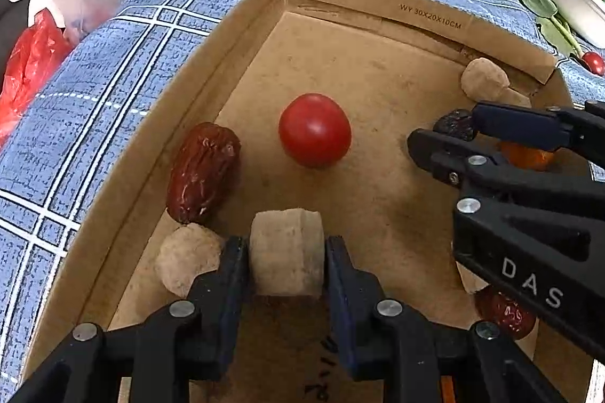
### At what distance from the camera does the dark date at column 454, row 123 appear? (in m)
The dark date at column 454, row 123 sits about 0.150 m away.

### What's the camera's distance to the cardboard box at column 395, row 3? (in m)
It's about 0.184 m away.

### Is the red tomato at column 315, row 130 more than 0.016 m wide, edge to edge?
Yes.

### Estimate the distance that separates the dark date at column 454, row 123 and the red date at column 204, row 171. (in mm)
Close to 122 mm.

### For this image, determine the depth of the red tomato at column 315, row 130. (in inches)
Its depth is about 5.3 in.

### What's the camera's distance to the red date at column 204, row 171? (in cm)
Estimated at 12.5 cm.

